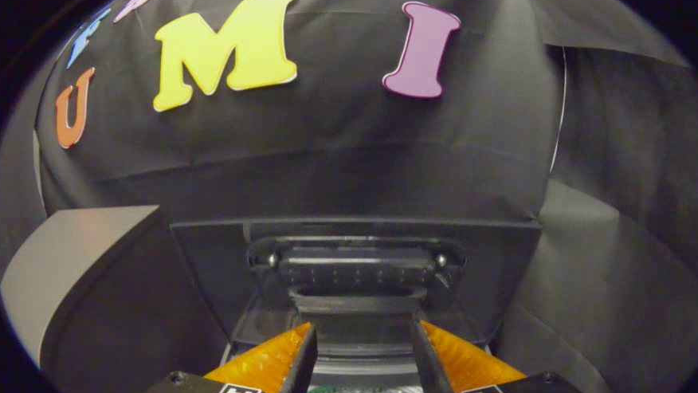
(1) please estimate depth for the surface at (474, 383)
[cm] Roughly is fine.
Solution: 6 cm
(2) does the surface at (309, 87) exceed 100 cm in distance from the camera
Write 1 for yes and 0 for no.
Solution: 0
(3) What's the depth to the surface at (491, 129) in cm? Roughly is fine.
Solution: 51 cm
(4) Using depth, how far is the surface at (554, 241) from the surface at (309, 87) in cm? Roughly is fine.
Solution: 68 cm
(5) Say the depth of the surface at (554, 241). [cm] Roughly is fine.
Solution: 45 cm
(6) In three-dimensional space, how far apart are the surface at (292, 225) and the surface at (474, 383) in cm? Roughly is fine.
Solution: 17 cm
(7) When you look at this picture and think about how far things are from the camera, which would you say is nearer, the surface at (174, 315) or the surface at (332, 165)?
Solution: the surface at (174, 315)
